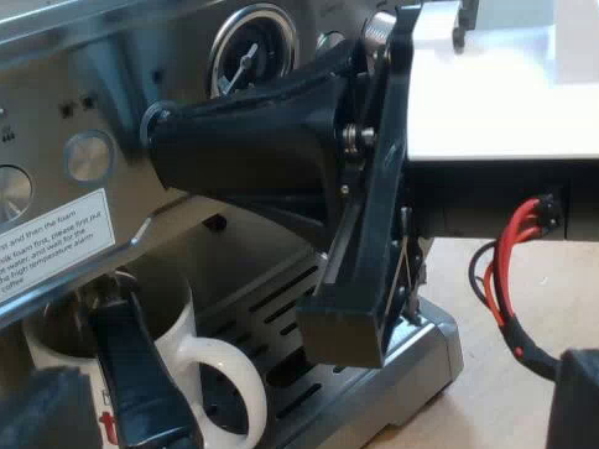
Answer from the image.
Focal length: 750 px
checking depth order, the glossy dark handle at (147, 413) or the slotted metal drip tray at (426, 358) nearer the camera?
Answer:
The glossy dark handle
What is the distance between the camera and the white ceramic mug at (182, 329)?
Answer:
Around 0.361 metres
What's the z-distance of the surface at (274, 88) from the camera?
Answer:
Around 0.240 metres
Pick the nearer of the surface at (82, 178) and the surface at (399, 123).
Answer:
The surface at (399, 123)
